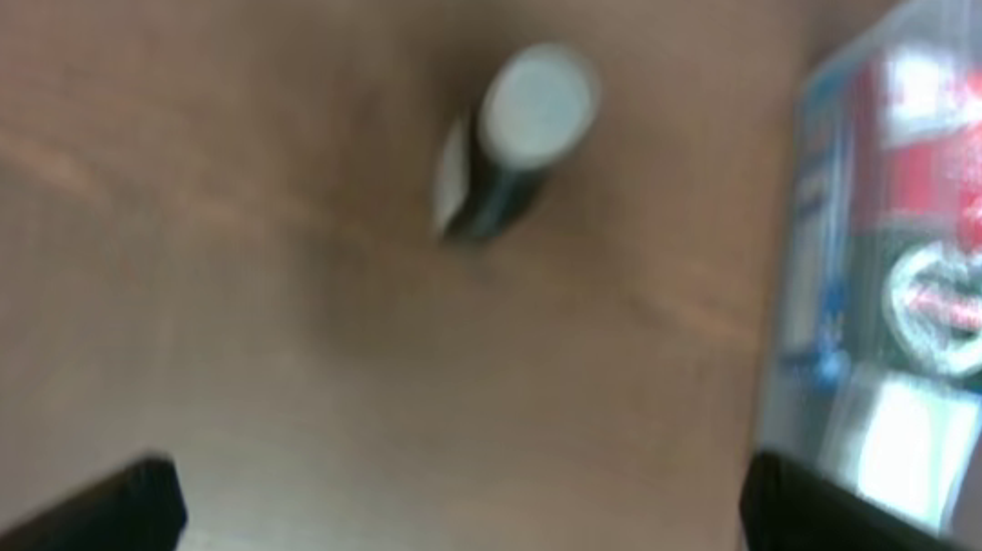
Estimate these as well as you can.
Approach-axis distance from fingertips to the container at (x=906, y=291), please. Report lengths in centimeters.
15.7
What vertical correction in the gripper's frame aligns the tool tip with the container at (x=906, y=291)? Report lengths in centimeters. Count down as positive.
4.8
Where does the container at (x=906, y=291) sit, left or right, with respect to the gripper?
right
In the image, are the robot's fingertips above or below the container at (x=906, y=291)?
below
